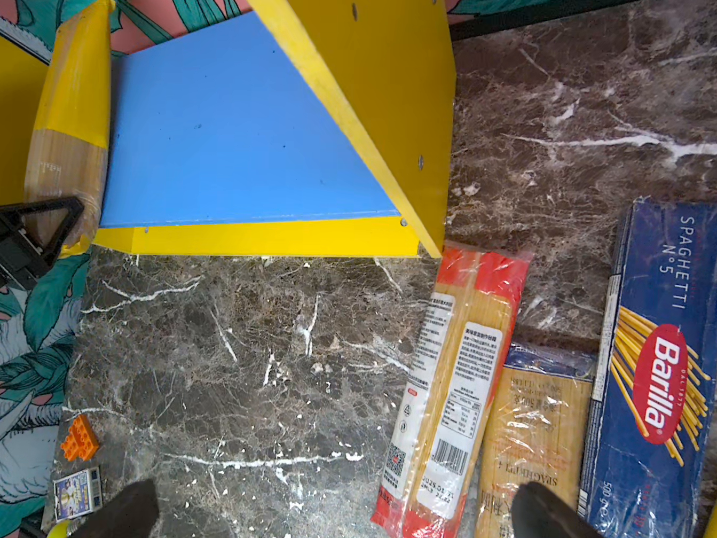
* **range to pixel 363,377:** 40 centimetres
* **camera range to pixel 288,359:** 44 centimetres
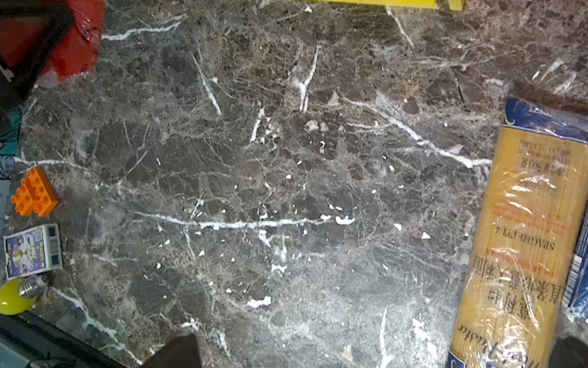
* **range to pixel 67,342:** 59 centimetres
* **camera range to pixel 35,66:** 30 centimetres
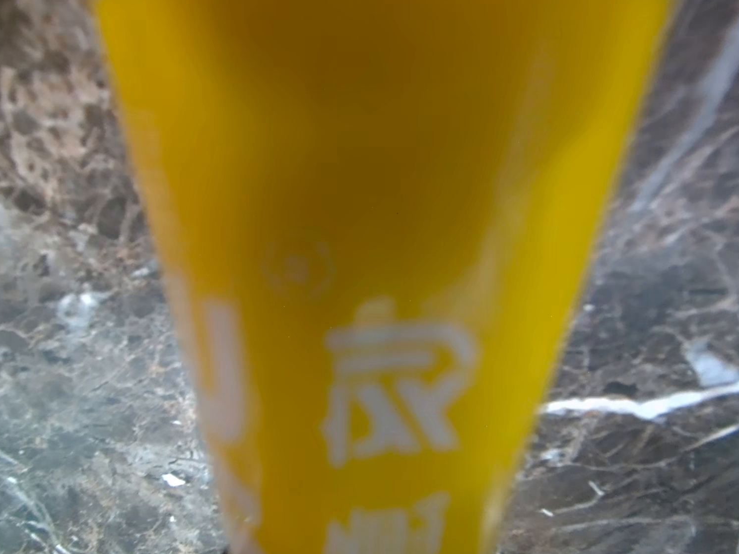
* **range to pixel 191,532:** 13 centimetres
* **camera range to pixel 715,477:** 11 centimetres
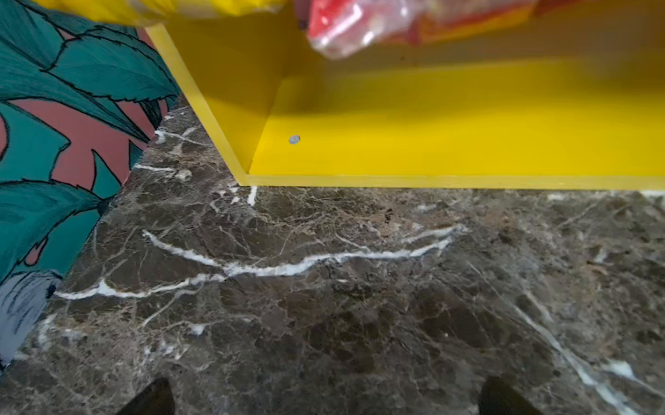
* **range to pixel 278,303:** 19 centimetres
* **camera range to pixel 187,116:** 32 centimetres
